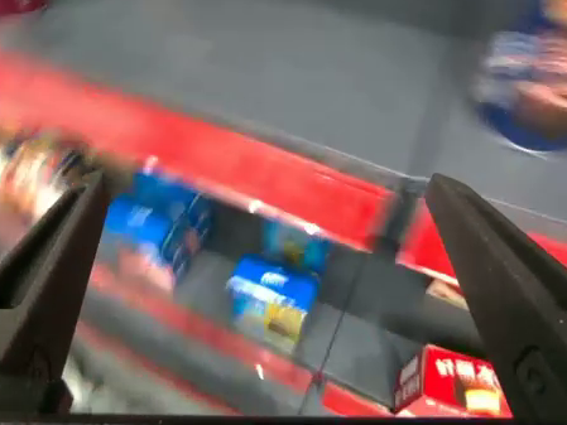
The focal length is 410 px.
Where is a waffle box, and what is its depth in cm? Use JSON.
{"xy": [273, 290], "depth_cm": 45.4}
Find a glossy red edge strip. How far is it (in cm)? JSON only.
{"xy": [245, 170], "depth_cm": 24.5}
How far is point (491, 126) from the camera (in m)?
0.223
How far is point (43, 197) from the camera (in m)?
0.582
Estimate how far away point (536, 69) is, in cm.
18.9
